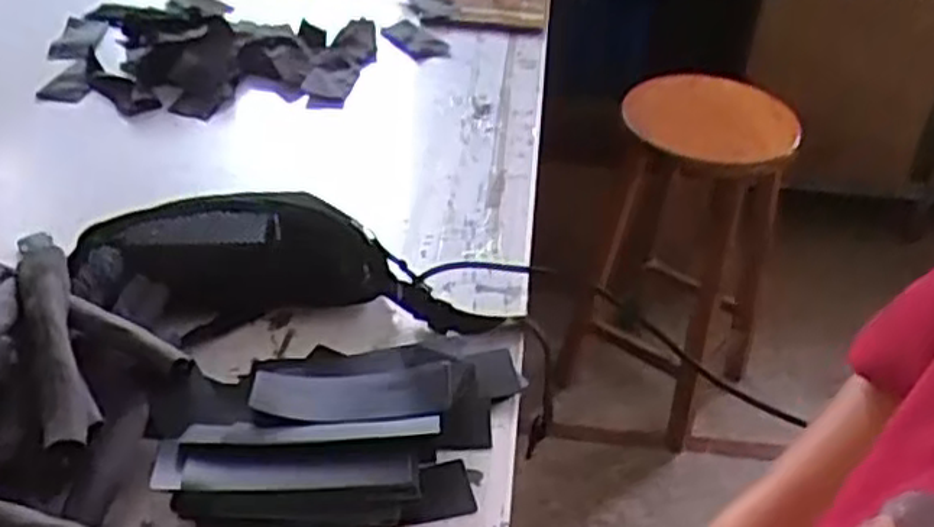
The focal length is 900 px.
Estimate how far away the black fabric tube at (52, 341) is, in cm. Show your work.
Edge pixels: (39, 232), (74, 442)
Physical size ≈ 15.4 cm
Size in the image = √((74 - 39)² + (442 - 232)²) = 213 px
Depth = focal length · physical size / size in the image = 900 · 15.4 / 213 = 65.1 cm
